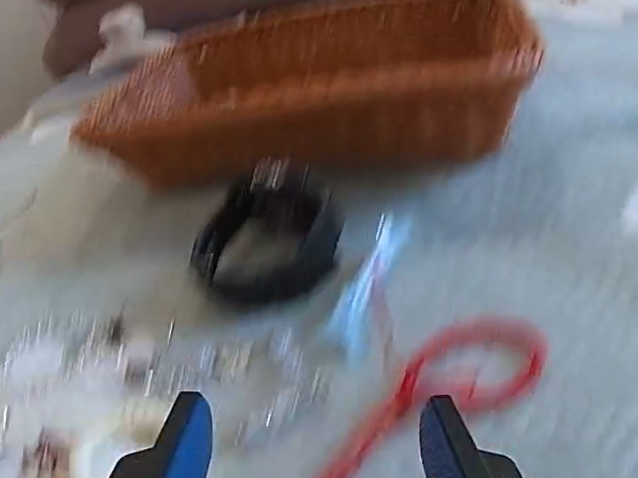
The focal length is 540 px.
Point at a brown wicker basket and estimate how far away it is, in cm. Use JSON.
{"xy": [179, 124], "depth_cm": 27.9}
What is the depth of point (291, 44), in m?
0.411
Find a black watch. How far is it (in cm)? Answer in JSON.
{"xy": [277, 196], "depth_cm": 25.2}
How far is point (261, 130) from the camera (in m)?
0.282
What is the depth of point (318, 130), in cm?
28.0
